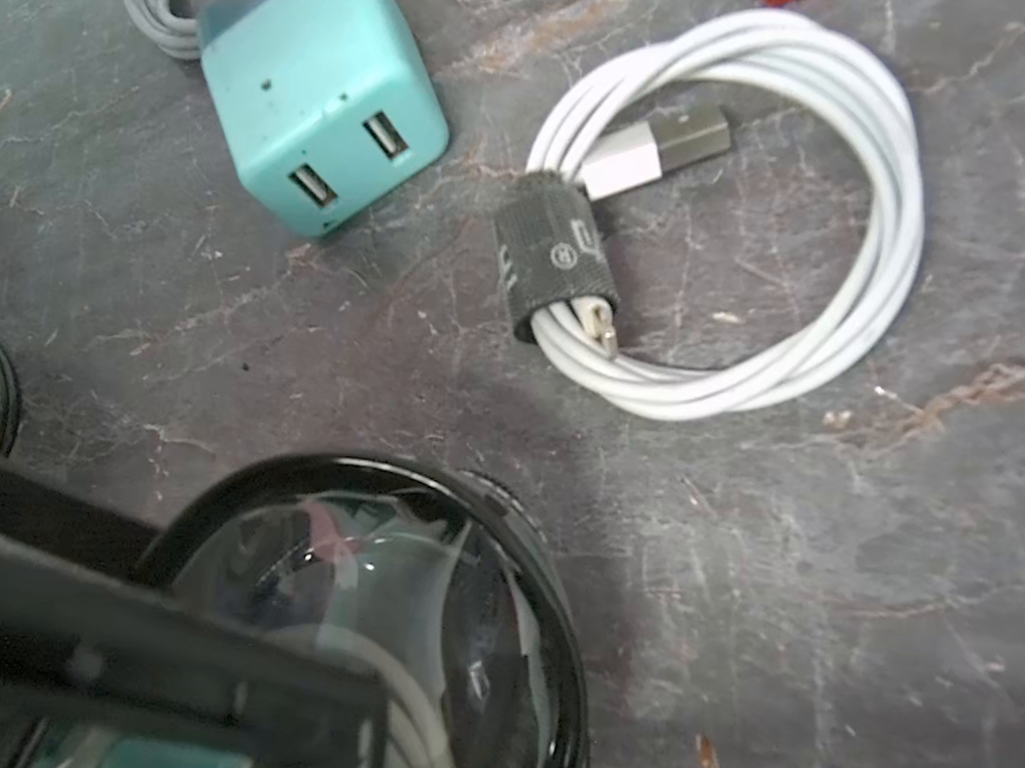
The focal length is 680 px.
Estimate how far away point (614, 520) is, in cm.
11.6
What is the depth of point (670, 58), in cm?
11.6
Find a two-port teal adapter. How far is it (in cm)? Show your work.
Position in the image: (303, 69)
Edge pixels: (222, 131), (408, 27)
Size in the image = sqrt((408 - 222)**2 + (131 - 27)**2) = 213 px
True size ~ 4.1 cm
Depth = focal length * true size / size in the image = 680 * 4.1 / 213 = 13.1 cm
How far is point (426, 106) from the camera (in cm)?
13.5
